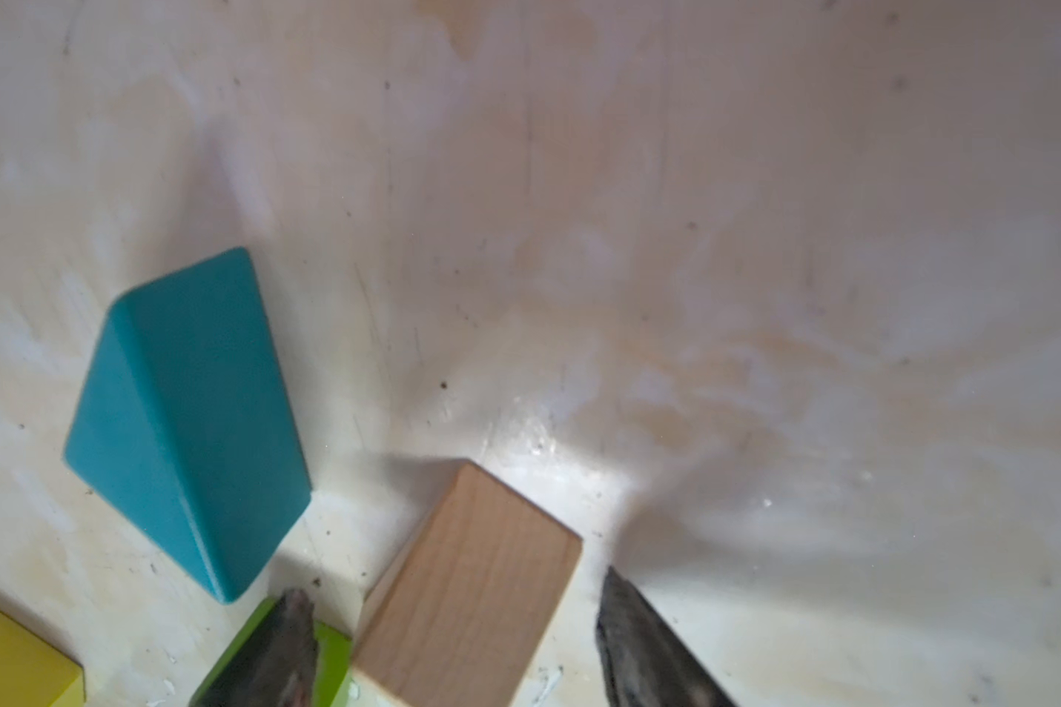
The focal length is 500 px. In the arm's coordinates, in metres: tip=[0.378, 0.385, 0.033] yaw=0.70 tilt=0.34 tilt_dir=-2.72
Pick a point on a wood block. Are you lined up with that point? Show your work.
Wood block: at (466, 608)
Going straight down, the gripper lands at: (460, 612)
Gap right in the picture ≈ 0.004 m
Gap up in the picture ≈ 0.010 m
Picture right, in the arm's axes = (cos(yaw), sin(yaw)) = (cos(0.70), sin(0.70)) = (0.765, 0.644)
Picture up, in the arm's axes = (-sin(yaw), cos(yaw)) = (-0.644, 0.765)
Move = gap right × picture right + gap up × picture up = 0.004 × (0.765, 0.644) + 0.010 × (-0.644, 0.765) = (-0.003, 0.010) m
Goal = tip + move = (0.378, 0.385) + (-0.003, 0.010) = (0.375, 0.395) m
Distance to move = √((-0.003)² + 0.010²) = 0.010 m
Lined up (within 0.02 m)? 0.010 < 0.02, so yes
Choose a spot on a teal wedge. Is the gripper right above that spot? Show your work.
Teal wedge: at (193, 424)
Going straight down, the gripper lands at: (460, 612)
Gap right in the picture ≈ -0.043 m
Gap up in the picture ≈ 0.036 m
Picture right, in the arm's axes = (cos(yaw), sin(yaw)) = (cos(0.70), sin(0.70)) = (0.765, 0.644)
Picture up, in the arm's axes = (-sin(yaw), cos(yaw)) = (-0.644, 0.765)
Move = gap right × picture right + gap up × picture up = -0.043 × (0.765, 0.644) + 0.036 × (-0.644, 0.765) = (-0.056, 0.000) m
Goal = tip + move = (0.378, 0.385) + (-0.056, 0.000) = (0.322, 0.385) m
Distance to move = √((-0.056)² + 0.000²) = 0.056 m
Lined up (within 0.02 m)? 0.056 ≥ 0.02, so no
